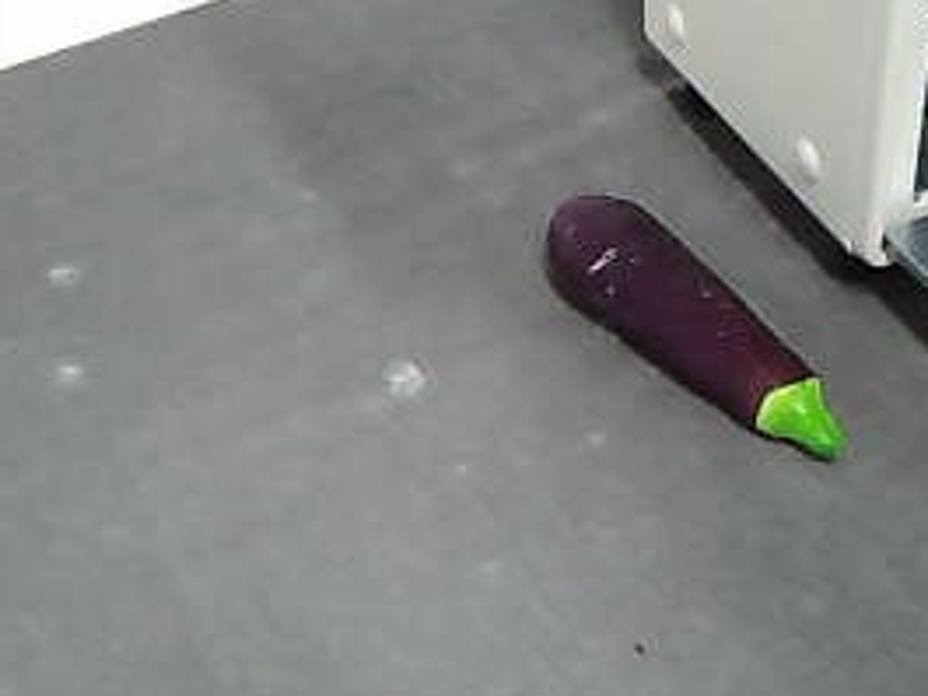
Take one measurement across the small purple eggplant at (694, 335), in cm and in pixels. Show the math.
True size ≈ 3.8 cm
Edges: (670, 370), (727, 290)
Size in the image = √((727 - 670)² + (370 - 290)²) = 98 px
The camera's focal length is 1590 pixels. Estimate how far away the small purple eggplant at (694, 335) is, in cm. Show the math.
Distance from the camera = focal length · true size / size in the image = 1590 · 3.8 / 98 = 61.7 cm
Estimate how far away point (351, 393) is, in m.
0.661
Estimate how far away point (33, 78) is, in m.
0.859
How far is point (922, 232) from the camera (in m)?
0.618
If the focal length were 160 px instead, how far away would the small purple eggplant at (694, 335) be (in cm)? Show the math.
Distance from the camera = focal length · true size / size in the image = 160 · 3.8 / 98 = 6.2 cm
